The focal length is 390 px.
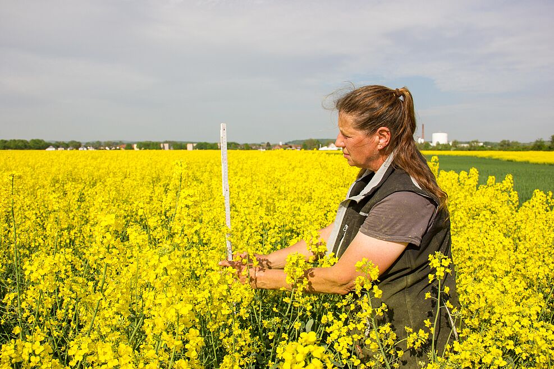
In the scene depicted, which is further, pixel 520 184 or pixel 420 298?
pixel 520 184

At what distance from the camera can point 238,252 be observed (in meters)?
2.71

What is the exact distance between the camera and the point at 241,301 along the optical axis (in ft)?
7.10

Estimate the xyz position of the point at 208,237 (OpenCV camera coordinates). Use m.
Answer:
(-0.53, 0.41, 3.03)

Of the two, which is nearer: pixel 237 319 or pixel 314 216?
pixel 237 319

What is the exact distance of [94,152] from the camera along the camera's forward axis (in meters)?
23.1

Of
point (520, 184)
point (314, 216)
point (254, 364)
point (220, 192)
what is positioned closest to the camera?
point (254, 364)

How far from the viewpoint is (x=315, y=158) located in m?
16.1

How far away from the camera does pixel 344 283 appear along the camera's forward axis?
2.13 meters

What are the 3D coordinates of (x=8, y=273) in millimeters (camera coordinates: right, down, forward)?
(-2813, 933, 4086)

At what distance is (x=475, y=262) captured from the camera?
2.95 metres

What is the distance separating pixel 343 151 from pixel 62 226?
2759mm

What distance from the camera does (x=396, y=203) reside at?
2059mm

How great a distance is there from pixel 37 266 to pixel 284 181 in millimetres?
6325

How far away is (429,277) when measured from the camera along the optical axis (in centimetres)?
196

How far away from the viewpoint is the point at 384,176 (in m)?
2.25

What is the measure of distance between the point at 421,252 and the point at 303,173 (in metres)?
8.24

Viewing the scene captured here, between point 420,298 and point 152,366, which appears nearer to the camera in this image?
point 152,366

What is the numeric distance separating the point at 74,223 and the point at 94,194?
1.75 metres

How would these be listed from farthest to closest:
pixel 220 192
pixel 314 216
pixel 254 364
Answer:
1. pixel 220 192
2. pixel 314 216
3. pixel 254 364

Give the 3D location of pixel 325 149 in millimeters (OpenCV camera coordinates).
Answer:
(4425, -3179, 35312)

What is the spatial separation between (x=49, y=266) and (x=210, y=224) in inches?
77.9

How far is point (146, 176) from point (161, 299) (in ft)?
34.1
